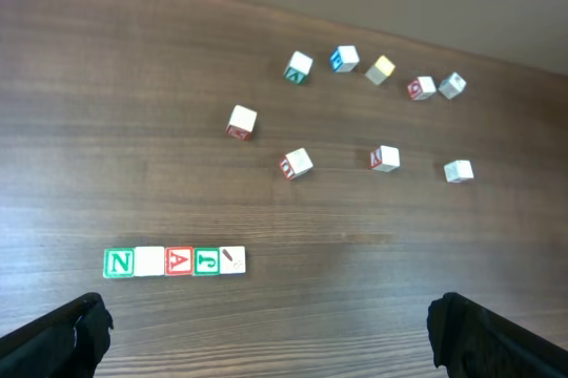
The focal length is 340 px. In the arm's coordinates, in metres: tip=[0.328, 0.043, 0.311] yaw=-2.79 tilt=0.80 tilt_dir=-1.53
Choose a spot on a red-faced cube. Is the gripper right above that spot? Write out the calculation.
Red-faced cube: at (242, 121)
Spot straight below the gripper: (185, 297)
Gap right in the picture ≈ 0.051 m
Gap up in the picture ≈ 0.220 m
Picture right, in the arm's axes = (cos(yaw), sin(yaw)) = (cos(-2.79), sin(-2.79)) = (-0.939, -0.344)
Picture up, in the arm's axes = (-sin(yaw), cos(yaw)) = (0.344, -0.939)
Move = gap right * picture right + gap up * picture up = 0.051 * (-0.939, -0.344) + 0.220 * (0.344, -0.939) = (0.028, -0.224) m
Target = tip + move = (0.328, 0.043) + (0.028, -0.224) = (0.356, -0.181) m
Length of the move = sqrt(0.028^2 + (-0.224)^2) = 0.226 m
Lined up (within 0.02 m)? 0.226 >= 0.02, so no
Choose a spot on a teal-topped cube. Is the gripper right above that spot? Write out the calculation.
Teal-topped cube: at (206, 253)
Spot straight below the gripper: (185, 297)
Gap right in the picture ≈ 0.017 m
Gap up in the picture ≈ 0.049 m
Picture right, in the arm's axes = (cos(yaw), sin(yaw)) = (cos(-2.79), sin(-2.79)) = (-0.939, -0.344)
Picture up, in the arm's axes = (-sin(yaw), cos(yaw)) = (0.344, -0.939)
Move = gap right * picture right + gap up * picture up = 0.017 * (-0.939, -0.344) + 0.049 * (0.344, -0.939) = (0.001, -0.052) m
Target = tip + move = (0.328, 0.043) + (0.001, -0.052) = (0.329, -0.009) m
Length of the move = sqrt(0.001^2 + (-0.052)^2) = 0.052 m
Lined up (within 0.02 m)? 0.052 >= 0.02, so no
